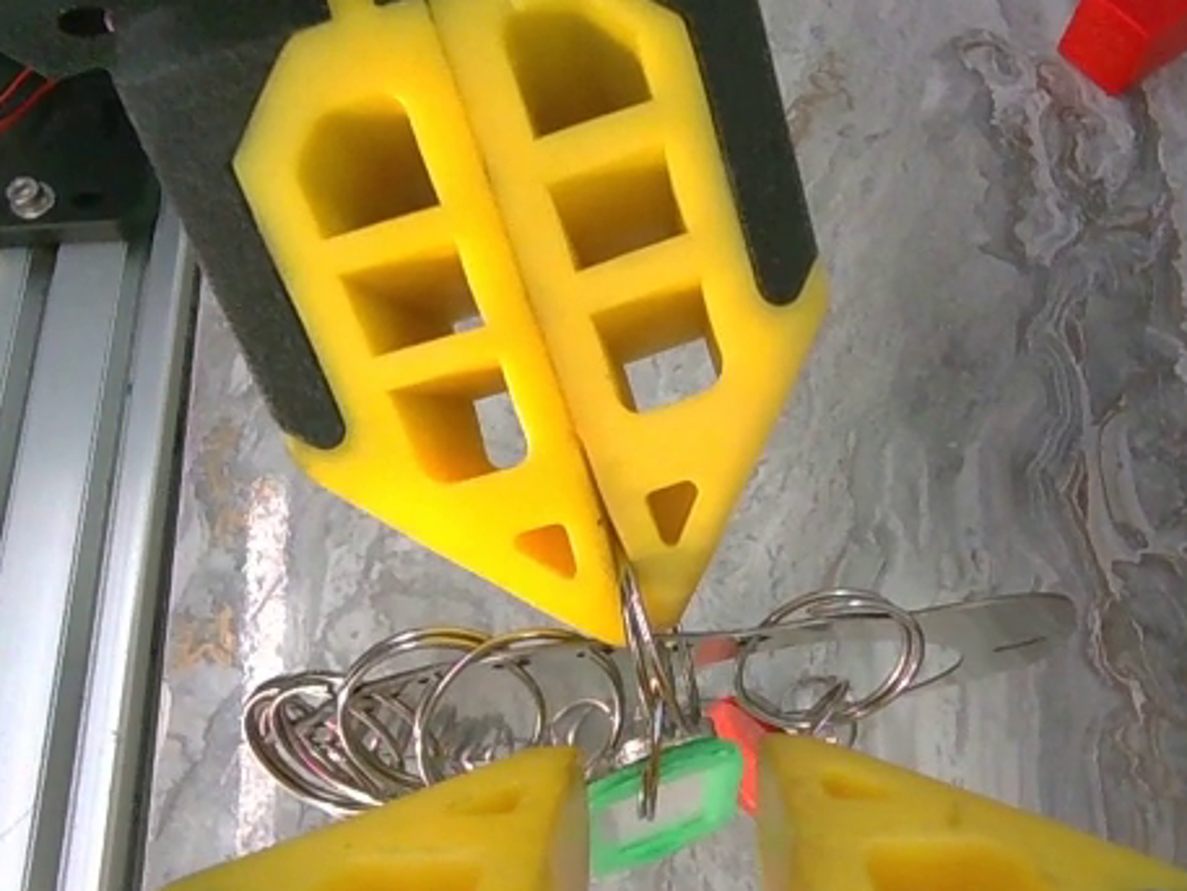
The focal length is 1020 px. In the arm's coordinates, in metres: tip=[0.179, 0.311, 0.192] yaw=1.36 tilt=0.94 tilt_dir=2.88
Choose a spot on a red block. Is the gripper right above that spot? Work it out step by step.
Red block: at (1164, 1)
Going straight down, the gripper lands at: (631, 889)
Error right in the picture ≈ 0.183 m
Error up in the picture ≈ 0.270 m
Picture right, in the arm's axes = (cos(yaw), sin(yaw)) = (cos(1.36), sin(1.36)) = (0.209, 0.978)
Picture up, in the arm's axes = (-sin(yaw), cos(yaw)) = (-0.978, 0.209)
Move = error right * picture right + error up * picture up = 0.183 * (0.209, 0.978) + 0.270 * (-0.978, 0.209) = (-0.226, 0.235) m
New position = tip + move = (0.179, 0.311) + (-0.226, 0.235) = (-0.047, 0.546) m
Length of the move = sqrt((-0.226)^2 + 0.235^2) = 0.326 m
Lined up (within 0.02 m)? 0.326 >= 0.02, so no
